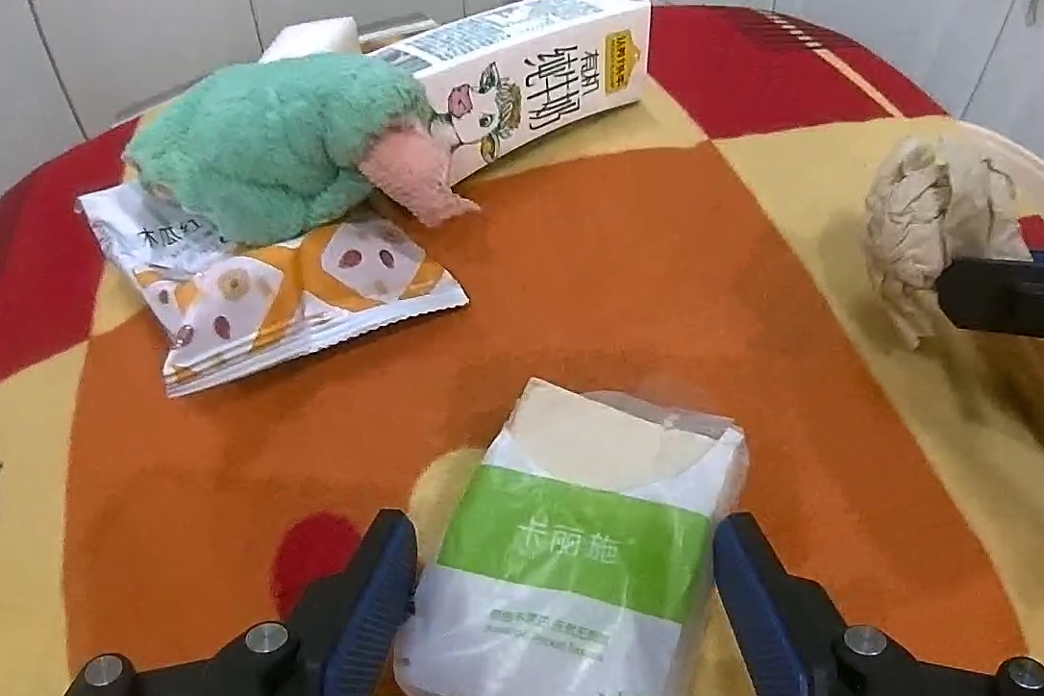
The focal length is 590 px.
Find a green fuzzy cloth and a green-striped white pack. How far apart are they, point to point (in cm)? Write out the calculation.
Green fuzzy cloth: pixel (260, 151), depth: about 12.7 cm
Green-striped white pack: pixel (553, 636), depth: about 10.1 cm
Offset across the image: about 12.8 cm
Depth offset = 12.7 - 10.1 = 2.6 cm
Straight-line distance = sqrt(offset across the image^2 + depth offset^2) = sqrt(12.8^2 + 2.6^2) = 13.1 cm
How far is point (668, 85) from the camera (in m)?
0.250
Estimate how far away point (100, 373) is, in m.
0.156
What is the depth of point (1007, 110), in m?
0.571
